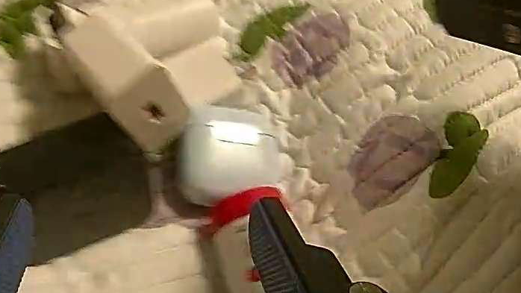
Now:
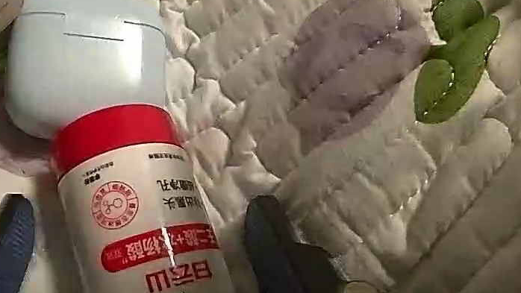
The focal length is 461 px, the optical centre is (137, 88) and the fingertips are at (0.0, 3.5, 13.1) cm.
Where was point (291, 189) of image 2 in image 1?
[352, 237]
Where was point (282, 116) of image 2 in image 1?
[349, 192]
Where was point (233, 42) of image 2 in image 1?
[319, 143]
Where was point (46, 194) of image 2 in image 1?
[204, 240]
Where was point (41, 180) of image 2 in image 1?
[200, 231]
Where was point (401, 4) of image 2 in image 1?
[425, 124]
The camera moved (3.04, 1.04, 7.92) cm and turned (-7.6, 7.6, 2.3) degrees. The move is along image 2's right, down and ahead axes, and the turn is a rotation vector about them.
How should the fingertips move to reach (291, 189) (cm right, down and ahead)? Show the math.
In image 1: (352, 237)
Lens distortion: too large to triangulate
Depth by eye ≈ 11.4 cm
Right of the camera ≈ 4.0 cm
Down from the camera ≈ 2.7 cm
From the fingertips = (right, down, depth) - fingertips = (4.0, 2.7, 11.4) - (0.0, 3.5, 13.1) = (4.0, -0.8, -1.7) cm
Would the fingertips close on that exact spot? maybe
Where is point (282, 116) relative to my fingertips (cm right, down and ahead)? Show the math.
In image 1: (349, 192)
Lens distortion: too large to triangulate
Depth by eye ≈ 12.3 cm
Right of the camera = (x - centre x) · depth / focal length = (282 - 137) · 12.3 / 461 = 3.9 cm
Down from the camera = (y - centre y) · depth / focal length = (116 - 88) · 12.3 / 461 = 0.7 cm
From the fingertips = (right, down, depth) - fingertips = (3.9, 0.7, 12.3) - (0.0, 3.5, 13.1) = (3.9, -2.8, -0.8) cm
Would the fingertips close on that exact spot? no
